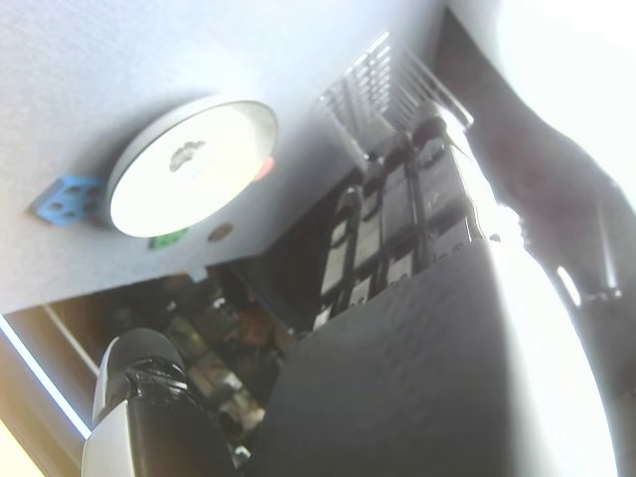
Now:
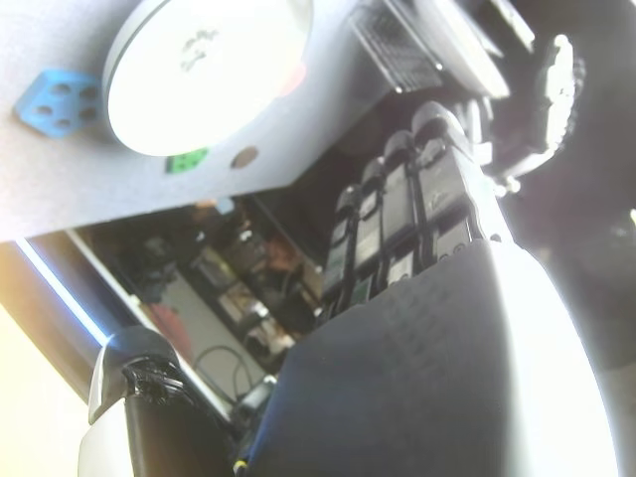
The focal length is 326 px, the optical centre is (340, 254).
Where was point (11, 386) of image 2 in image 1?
out of view
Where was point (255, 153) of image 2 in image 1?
[230, 228]
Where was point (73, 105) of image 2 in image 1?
[79, 201]
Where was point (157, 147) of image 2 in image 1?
[145, 230]
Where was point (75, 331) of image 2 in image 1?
[43, 405]
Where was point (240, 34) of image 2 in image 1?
[220, 142]
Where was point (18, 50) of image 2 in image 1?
[45, 164]
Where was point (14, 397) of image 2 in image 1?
out of view
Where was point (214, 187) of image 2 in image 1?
[191, 259]
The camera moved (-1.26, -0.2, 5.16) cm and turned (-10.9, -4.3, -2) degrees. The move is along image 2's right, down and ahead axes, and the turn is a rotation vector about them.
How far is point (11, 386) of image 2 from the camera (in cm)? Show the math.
Same point in image 1: out of view, so can't triangulate
Depth: about 39.0 cm
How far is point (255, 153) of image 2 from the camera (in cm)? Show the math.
Same point in image 1: (230, 228)
Lens distortion: small
Without the rotation = (230, 228) rotated by (10.9, 4.3, 2) degrees = (255, 162)
Disparity in y = 162 - 153 = 9 px, too small to triangulate
Depth: about 52.5 cm
